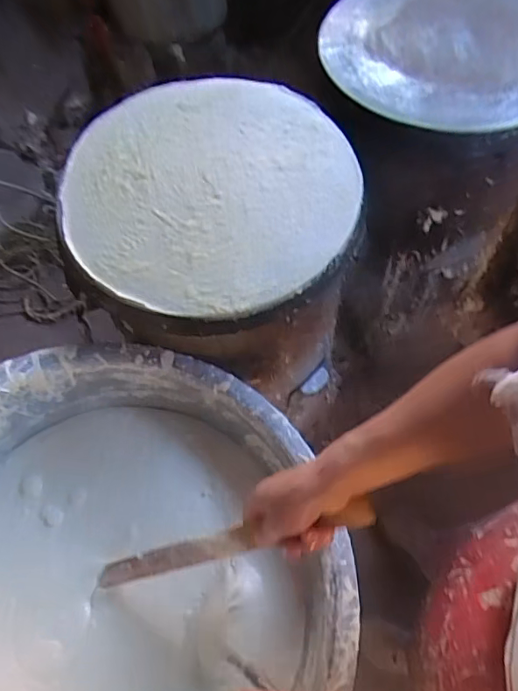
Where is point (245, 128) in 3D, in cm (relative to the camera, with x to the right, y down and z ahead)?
(-1.7, -27.7, 65.1)

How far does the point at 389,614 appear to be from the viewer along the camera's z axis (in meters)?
1.111

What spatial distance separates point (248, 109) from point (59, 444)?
1.657 ft

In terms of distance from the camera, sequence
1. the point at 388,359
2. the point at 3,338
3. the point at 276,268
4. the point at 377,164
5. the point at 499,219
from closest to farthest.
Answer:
1. the point at 276,268
2. the point at 377,164
3. the point at 499,219
4. the point at 388,359
5. the point at 3,338

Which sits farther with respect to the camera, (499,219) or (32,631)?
(499,219)

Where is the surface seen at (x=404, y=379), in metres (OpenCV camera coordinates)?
(0.386, 0.089, 1.355)

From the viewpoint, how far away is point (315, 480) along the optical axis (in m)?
0.431

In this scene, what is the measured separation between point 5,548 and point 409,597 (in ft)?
2.828

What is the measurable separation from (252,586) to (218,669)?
0.091 meters

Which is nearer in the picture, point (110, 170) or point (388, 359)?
point (110, 170)

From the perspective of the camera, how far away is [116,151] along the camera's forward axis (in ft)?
2.146

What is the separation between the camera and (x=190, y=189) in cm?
61.4

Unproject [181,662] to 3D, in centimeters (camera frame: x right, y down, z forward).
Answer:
(-8.6, 35.3, 56.9)

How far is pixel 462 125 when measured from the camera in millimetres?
644

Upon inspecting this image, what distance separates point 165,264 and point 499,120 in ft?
1.494

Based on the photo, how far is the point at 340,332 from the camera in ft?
3.952

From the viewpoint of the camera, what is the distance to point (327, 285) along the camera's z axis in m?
0.598

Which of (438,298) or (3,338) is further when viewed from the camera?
(3,338)

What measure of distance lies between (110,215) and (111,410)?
26.4 centimetres

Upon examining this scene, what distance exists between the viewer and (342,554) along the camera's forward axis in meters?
0.539

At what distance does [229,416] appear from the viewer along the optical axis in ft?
2.136

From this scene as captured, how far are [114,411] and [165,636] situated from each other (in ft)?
0.938

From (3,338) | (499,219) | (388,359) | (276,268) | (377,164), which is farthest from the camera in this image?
(3,338)
